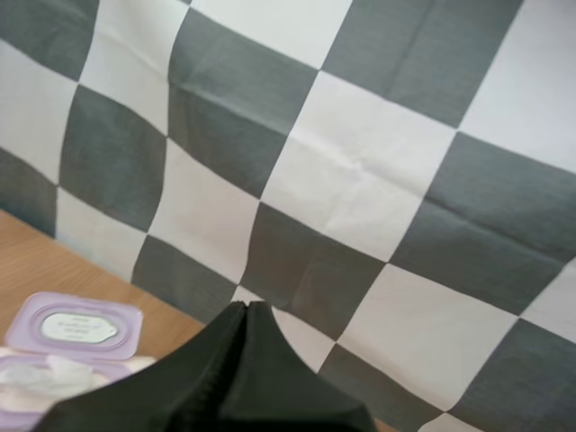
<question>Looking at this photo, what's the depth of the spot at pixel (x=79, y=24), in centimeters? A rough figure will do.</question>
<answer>43 centimeters.</answer>
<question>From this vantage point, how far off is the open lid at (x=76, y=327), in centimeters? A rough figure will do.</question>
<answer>34 centimeters.</answer>
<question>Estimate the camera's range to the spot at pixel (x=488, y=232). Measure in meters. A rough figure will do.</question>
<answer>0.35 meters.</answer>
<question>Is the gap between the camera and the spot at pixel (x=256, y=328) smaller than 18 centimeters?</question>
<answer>Yep.</answer>
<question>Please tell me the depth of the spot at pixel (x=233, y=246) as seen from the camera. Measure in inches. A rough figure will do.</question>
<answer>18 inches.</answer>
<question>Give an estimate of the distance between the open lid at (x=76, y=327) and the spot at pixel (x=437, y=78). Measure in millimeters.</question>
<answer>426 millimeters.</answer>
